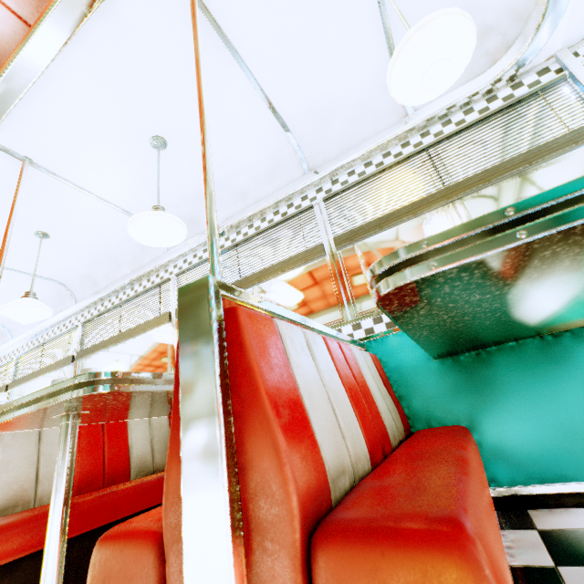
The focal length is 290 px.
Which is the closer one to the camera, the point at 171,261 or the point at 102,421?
the point at 102,421

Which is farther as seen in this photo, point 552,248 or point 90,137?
point 90,137

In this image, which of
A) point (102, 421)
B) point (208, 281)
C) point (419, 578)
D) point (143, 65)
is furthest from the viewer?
point (143, 65)

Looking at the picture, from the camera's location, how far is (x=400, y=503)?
2.02 ft

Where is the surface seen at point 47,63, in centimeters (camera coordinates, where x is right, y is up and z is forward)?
(-158, 148, 189)

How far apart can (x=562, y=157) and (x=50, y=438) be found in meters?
3.90

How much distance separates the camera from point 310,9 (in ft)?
6.41

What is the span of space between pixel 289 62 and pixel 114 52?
122 cm

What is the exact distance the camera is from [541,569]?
42.4 inches

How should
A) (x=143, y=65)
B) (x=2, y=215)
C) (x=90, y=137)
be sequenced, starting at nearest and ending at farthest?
(x=143, y=65) < (x=90, y=137) < (x=2, y=215)

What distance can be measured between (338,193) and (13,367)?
6.24 meters

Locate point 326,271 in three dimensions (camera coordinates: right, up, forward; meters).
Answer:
(0.31, 0.18, 2.62)

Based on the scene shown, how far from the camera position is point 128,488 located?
1.88 meters

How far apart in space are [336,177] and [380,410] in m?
2.12

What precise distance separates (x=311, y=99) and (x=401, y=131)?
82 cm

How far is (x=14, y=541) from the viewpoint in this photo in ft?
4.50

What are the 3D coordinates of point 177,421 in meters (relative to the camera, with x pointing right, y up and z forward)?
(-0.33, -0.37, 0.83)

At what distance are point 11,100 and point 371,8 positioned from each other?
2.59 m

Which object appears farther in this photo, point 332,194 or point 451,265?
point 332,194

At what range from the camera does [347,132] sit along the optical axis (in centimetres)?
269

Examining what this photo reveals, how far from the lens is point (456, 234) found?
501 mm

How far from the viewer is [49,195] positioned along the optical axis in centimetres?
293

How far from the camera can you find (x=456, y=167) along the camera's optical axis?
2.30 meters
